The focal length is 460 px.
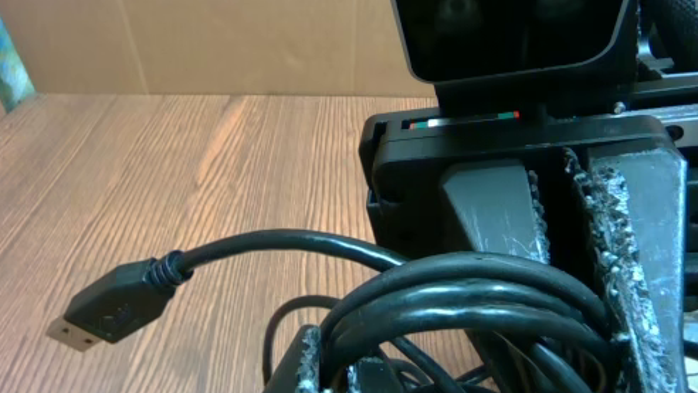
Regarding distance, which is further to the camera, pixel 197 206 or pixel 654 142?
pixel 197 206

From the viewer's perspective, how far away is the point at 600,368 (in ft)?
0.289

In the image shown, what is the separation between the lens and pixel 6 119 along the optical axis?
0.773 meters

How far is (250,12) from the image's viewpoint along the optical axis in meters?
0.739

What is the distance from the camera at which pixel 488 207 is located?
4.26 inches

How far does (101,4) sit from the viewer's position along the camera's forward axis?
73.4 centimetres

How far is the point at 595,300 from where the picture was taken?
8.9 cm

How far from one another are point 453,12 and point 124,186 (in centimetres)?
65.5

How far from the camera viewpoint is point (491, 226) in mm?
105

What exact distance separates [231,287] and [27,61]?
0.623 meters

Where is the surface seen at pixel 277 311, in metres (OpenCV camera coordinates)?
(-0.075, 0.120, 0.483)

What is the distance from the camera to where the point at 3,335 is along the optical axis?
0.476 m

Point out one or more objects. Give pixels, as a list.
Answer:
- glossy cables [485, 295]

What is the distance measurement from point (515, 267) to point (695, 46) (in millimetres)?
125

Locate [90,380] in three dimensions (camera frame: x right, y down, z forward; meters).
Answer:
(-0.249, 0.178, 0.442)

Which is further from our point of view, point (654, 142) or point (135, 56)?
point (135, 56)

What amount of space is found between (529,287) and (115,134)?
2.595 ft

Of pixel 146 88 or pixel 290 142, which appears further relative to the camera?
pixel 146 88
